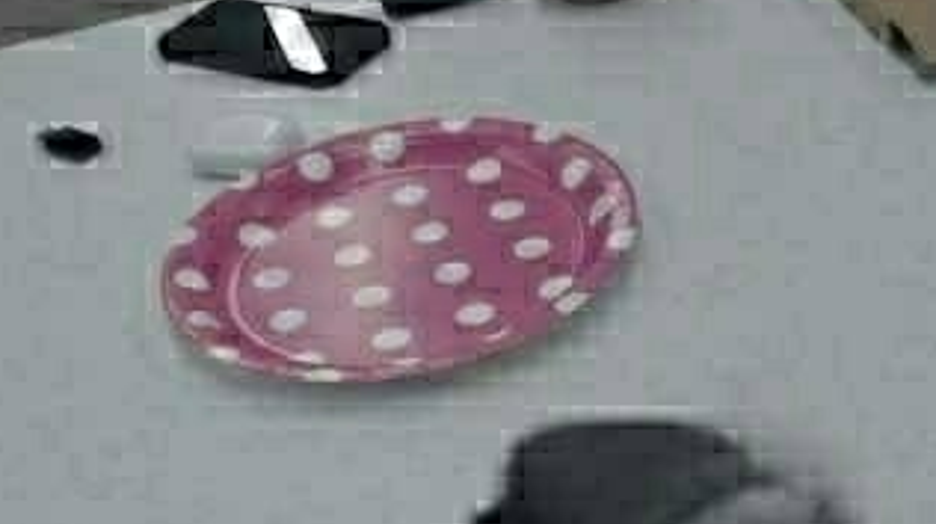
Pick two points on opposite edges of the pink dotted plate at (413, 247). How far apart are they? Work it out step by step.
Actual size ≈ 20.6 cm
Opposite edges: (163, 298), (634, 204)
Apparent size = √((634 − 163)² + (298 − 204)²) = 480 px
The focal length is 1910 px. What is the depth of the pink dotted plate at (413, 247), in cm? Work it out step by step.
Depth = focal length × actual size / apparent size = 1910 × 20.6 / 480 = 82.0 cm
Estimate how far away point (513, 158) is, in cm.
88.7
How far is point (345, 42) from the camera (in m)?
0.995
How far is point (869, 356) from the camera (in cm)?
74.3
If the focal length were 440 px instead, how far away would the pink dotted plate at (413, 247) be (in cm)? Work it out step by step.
Depth = focal length × actual size / apparent size = 440 × 20.6 / 480 = 18.9 cm
